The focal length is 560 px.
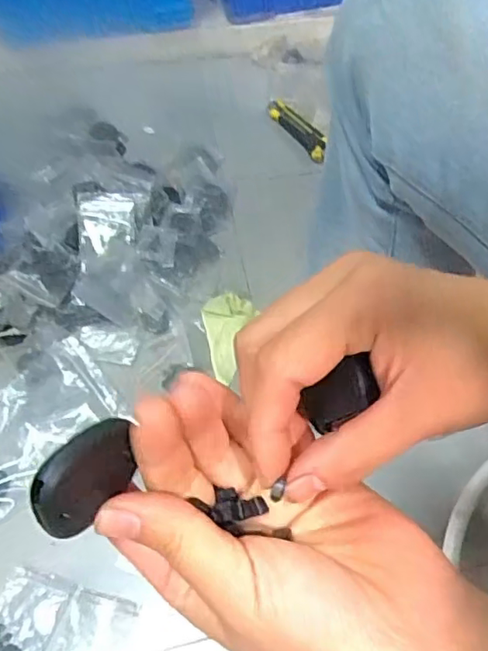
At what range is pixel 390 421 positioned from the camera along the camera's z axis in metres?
0.171

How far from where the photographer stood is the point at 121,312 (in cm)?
74.7

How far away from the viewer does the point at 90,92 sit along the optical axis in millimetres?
925

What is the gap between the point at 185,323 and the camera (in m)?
0.739

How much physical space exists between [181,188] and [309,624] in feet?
2.454

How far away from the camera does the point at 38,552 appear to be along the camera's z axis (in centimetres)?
61.6

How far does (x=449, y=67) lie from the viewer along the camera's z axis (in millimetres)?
292

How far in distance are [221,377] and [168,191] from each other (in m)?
0.287

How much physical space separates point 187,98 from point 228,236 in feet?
1.045

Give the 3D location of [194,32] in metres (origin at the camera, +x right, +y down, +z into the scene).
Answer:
(-0.067, -0.451, 0.943)

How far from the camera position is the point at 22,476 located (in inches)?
25.58

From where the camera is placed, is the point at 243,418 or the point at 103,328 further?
the point at 103,328

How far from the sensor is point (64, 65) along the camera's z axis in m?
0.901

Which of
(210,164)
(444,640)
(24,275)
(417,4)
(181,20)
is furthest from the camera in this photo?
(181,20)

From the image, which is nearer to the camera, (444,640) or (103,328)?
(444,640)

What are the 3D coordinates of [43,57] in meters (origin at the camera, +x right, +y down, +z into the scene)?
(-0.275, -0.376, 0.893)

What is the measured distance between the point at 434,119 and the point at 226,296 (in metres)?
0.444

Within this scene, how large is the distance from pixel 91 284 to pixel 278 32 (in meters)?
0.550

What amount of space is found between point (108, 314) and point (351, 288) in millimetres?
611

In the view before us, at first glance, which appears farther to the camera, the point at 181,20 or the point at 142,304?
the point at 181,20

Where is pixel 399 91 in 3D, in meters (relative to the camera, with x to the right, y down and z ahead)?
(0.087, -0.125, 0.307)

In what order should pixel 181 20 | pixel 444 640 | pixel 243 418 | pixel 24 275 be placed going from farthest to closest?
pixel 181 20 → pixel 24 275 → pixel 243 418 → pixel 444 640

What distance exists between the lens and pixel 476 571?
0.379m
